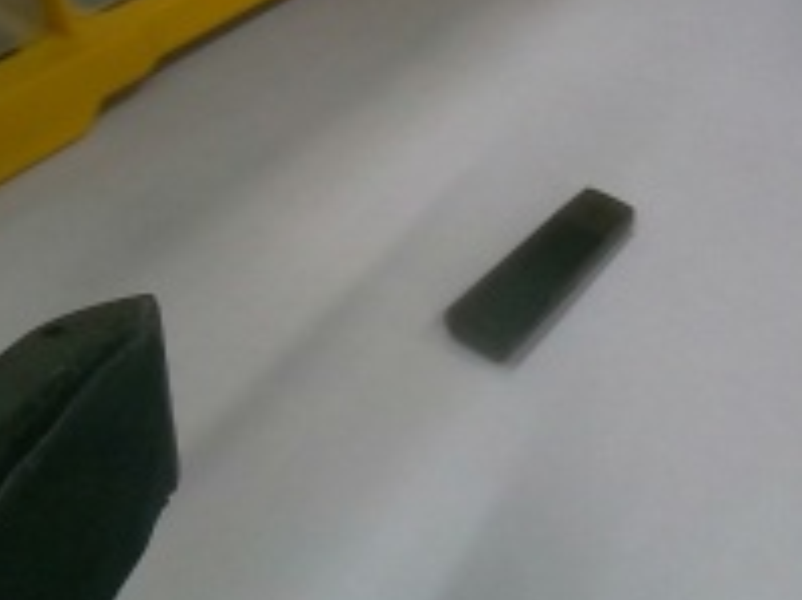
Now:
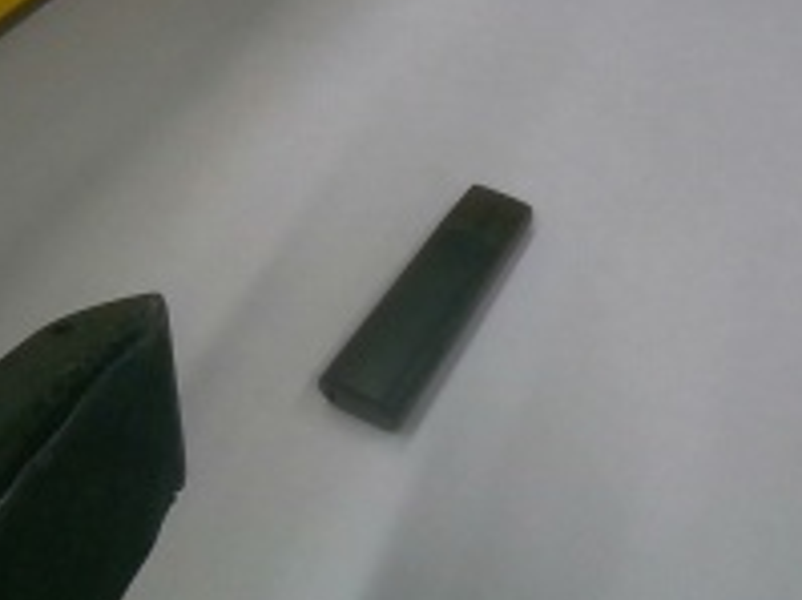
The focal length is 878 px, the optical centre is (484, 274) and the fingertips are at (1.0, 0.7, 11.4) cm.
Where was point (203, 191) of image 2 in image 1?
[362, 171]
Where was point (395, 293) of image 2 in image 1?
[514, 257]
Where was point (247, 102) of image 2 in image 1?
[404, 110]
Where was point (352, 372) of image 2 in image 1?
[471, 313]
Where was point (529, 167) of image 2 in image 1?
[636, 180]
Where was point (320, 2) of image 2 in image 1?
[471, 42]
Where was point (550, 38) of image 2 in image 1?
[663, 86]
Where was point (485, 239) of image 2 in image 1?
[592, 229]
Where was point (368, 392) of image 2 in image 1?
[484, 327]
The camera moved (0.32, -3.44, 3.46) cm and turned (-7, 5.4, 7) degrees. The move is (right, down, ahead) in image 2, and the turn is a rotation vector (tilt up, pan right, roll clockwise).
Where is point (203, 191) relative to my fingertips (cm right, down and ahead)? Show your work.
In image 1: (362, 171)
Lens distortion: small
Corrected for the turn = (362, 171) rotated by (7, -5.4, -7) degrees = (254, 79)
Parallax in y = 79 − 191 = -112 px
Pixels from centre = 79 − 274 = -195 px
Depth = (focal length × move down − pixels from centre × move ahead) ÷ parallax = (878 × (-3.44) − (-195) × 3.46) ÷ (-112) = (-3020.32 − (-674.7)) ÷ (-112) = -2345.62 ÷ (-112) = 20.9 cm
Right of the camera = (x − centre x) × depth ÷ focal length = (203 − 484) × 20.9 ÷ 878 = -6.7 cm
Down from the camera = (y − centre y) × depth ÷ focal length = (191 − 274) × 20.9 ÷ 878 = -2.0 cm
Offset = (right, down, depth) − fingertips = (-6.7, -2.0, 20.9) − (1.0, 0.7, 11.4) = (-7.7, -2.7, 9.5) cm
Would closing now pinch that exact spot? no
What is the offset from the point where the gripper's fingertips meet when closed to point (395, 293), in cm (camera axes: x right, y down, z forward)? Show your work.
In image 1: (514, 257)
Lens distortion: small
Corrected for the turn = (514, 257) rotated by (7, -5.4, -7) degrees = (422, 150)
Parallax in y = 150 − 293 = -143 px
Pixels from centre = 150 − 274 = -124 px
Depth = (focal length × move down − pixels from centre × move ahead) ÷ parallax = (878 × (-3.44) − (-124) × 3.46) ÷ (-143) = (-3020.32 − (-429.04)) ÷ (-143) = -2591.28 ÷ (-143) = 18.1 cm
Right of the camera = (x − centre x) × depth ÷ focal length = (395 − 484) × 18.1 ÷ 878 = -1.8 cm
Down from the camera = (y − centre y) × depth ÷ focal length = (293 − 274) × 18.1 ÷ 878 = 0.4 cm
Offset = (right, down, depth) − fingertips = (-1.8, 0.4, 18.1) − (1.0, 0.7, 11.4) = (-2.8, -0.3, 6.7) cm
Would closing now pinch that exact spot? no
